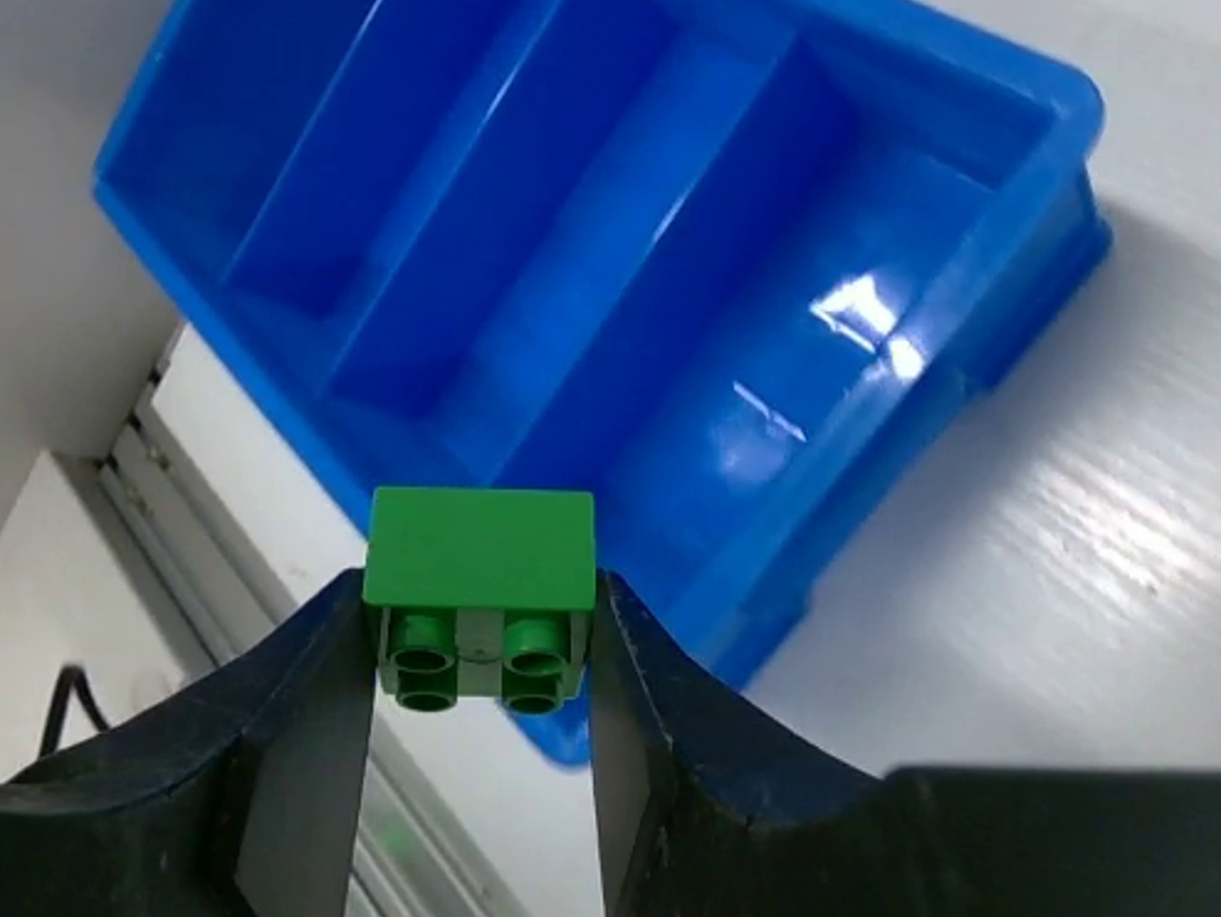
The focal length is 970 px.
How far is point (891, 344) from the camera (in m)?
0.21
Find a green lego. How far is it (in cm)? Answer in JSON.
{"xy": [478, 572], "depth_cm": 13.7}
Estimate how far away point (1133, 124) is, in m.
0.26
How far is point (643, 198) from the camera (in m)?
0.35
